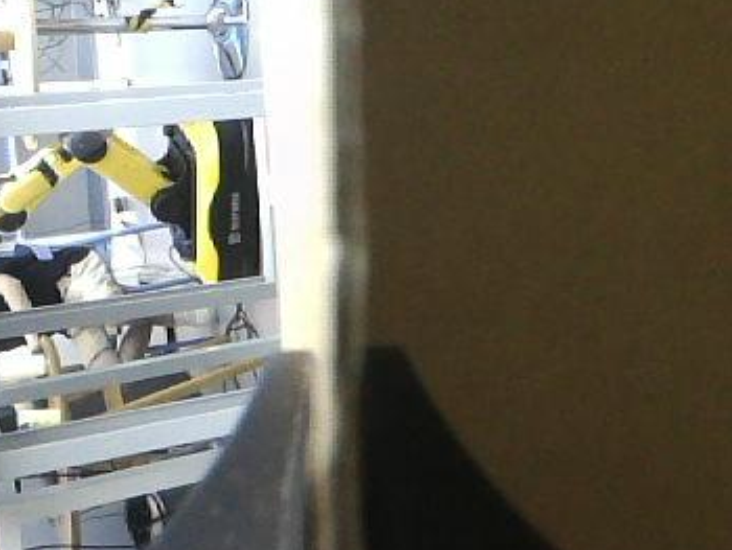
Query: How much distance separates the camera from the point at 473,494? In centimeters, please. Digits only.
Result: 8.8
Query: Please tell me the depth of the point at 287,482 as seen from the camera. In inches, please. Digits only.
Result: 3.6
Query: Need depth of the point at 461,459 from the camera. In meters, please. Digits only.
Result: 0.093
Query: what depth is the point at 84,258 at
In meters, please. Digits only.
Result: 3.685
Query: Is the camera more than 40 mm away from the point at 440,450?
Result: Yep.
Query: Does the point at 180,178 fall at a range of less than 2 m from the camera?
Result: Nope.
